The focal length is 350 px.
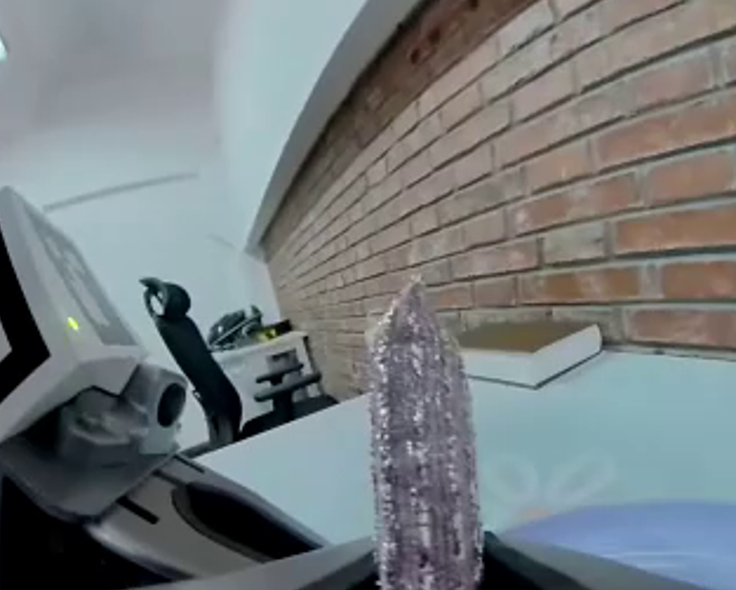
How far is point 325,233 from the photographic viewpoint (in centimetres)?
142.3

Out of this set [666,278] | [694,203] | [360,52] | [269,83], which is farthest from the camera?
[269,83]

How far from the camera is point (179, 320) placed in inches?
55.49

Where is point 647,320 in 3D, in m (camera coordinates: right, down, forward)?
(0.349, 0.021, 0.364)

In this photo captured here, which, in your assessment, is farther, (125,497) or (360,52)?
(360,52)

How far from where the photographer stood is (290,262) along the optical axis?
82.43 inches

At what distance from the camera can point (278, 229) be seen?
2198 mm

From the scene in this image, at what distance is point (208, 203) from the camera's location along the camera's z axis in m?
2.96

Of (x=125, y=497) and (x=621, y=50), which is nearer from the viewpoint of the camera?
(x=125, y=497)

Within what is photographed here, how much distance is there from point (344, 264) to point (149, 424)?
119.8cm

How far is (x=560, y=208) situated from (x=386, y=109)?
22.09 inches

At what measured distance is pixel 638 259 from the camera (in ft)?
1.21

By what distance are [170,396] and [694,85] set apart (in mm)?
521

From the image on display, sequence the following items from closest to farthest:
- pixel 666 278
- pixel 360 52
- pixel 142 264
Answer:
pixel 666 278 → pixel 360 52 → pixel 142 264

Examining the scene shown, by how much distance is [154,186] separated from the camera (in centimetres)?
283.2

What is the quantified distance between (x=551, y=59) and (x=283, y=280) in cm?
211.8

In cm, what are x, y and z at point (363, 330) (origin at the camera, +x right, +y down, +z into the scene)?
(-1.8, 12.3, 127.0)

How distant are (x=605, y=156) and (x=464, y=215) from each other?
305mm

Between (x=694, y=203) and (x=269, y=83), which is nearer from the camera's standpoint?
(x=694, y=203)

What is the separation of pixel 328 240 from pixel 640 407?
1.28 meters

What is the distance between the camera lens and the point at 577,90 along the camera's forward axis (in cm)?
40.9

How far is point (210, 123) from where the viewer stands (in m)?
2.99

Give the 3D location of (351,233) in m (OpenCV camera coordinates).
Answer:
(-0.056, -0.200, 1.197)
